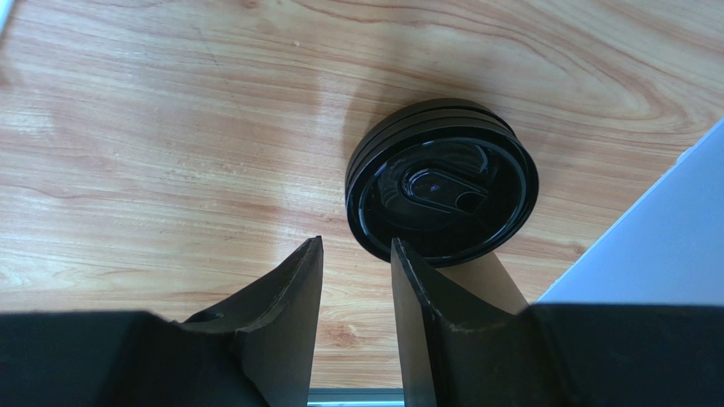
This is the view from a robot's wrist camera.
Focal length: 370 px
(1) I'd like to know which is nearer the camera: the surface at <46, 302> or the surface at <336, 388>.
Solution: surface at <46, 302>
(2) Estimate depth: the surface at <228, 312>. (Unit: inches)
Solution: 2.9
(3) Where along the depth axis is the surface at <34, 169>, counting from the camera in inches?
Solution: 7.2
